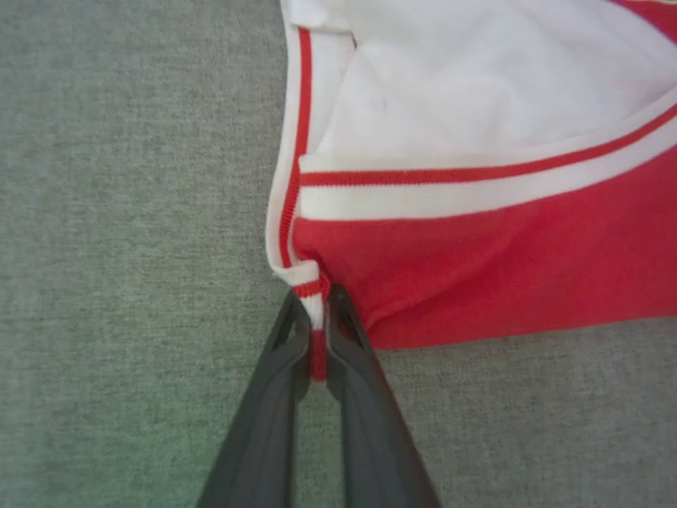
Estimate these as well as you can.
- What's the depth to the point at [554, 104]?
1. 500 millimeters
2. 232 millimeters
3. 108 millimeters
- 3
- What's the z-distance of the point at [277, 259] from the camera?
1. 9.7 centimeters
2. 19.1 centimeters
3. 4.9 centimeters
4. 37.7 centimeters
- 1
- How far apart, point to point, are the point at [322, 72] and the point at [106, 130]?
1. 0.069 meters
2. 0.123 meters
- 1
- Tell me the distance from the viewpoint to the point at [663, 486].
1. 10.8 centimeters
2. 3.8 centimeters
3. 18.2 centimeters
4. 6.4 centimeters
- 1
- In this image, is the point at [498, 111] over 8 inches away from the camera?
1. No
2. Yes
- 1
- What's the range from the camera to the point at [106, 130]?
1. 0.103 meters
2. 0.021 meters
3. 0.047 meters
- 1
